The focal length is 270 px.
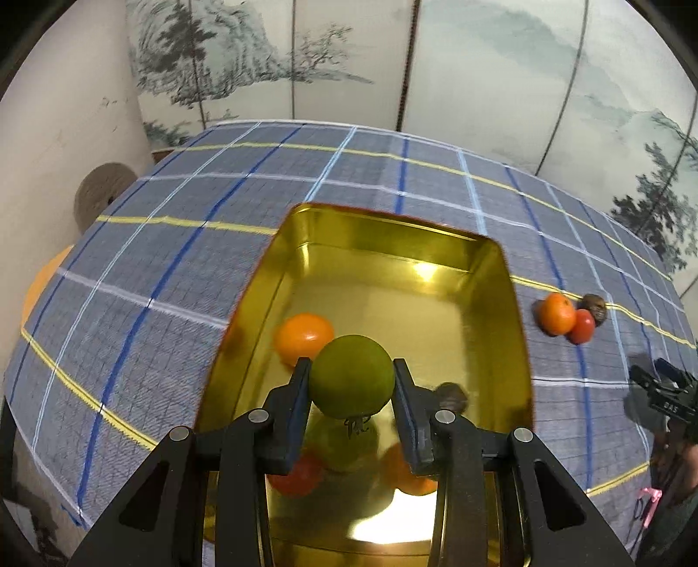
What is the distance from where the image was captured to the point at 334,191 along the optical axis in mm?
304

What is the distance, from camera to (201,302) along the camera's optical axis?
0.660 ft

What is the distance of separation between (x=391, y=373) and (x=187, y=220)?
28.7 centimetres

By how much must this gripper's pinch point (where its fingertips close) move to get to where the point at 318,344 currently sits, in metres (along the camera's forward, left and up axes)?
(0.027, 0.019, 0.005)

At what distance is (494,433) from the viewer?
69 millimetres

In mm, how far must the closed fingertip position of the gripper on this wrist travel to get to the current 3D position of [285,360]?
49

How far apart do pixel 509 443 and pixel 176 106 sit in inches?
62.85

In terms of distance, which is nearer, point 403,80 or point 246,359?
point 246,359

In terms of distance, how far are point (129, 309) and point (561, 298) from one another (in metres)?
0.404

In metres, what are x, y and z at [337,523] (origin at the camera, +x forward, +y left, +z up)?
(0.116, 0.007, -0.136)

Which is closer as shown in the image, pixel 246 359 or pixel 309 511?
pixel 309 511

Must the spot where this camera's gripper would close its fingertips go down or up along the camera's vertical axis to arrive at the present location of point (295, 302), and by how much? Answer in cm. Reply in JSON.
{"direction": "up", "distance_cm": 2.8}

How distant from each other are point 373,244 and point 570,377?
226 millimetres

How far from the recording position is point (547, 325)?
0.647 feet

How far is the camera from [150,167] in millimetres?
1197

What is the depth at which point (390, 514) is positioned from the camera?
120mm

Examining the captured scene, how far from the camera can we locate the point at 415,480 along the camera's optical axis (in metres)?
0.114

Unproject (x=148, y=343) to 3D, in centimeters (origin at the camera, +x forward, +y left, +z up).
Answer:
(17.3, 16.7, -4.0)

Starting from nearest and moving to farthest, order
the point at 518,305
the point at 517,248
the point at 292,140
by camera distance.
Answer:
the point at 518,305
the point at 517,248
the point at 292,140

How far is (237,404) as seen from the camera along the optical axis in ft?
0.495

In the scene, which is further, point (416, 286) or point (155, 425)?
point (416, 286)

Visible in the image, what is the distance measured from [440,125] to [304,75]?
54.8 centimetres

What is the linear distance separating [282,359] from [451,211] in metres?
0.259

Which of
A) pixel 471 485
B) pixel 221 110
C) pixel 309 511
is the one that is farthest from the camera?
pixel 221 110

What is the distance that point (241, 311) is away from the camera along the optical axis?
146 mm

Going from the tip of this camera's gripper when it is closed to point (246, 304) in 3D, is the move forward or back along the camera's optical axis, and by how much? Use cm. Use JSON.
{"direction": "forward", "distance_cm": 2.1}

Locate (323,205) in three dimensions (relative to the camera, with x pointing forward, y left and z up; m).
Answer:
(0.206, 0.021, 0.072)
